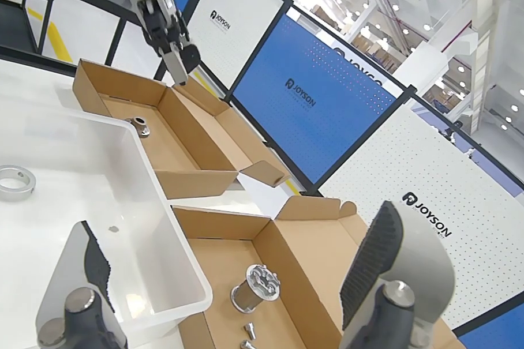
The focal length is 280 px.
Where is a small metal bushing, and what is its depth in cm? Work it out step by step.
Pixel: (261, 286)
Edge pixels: (241, 311), (271, 271)
Size in the image = √((271 - 241)² + (311 - 271)²) = 50 px
True size ≈ 6.8 cm
Distance from the camera = focal length · true size / size in the image = 280 · 6.8 / 50 = 38.1 cm
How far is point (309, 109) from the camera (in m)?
2.76
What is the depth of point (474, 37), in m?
4.04
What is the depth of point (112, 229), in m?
0.36
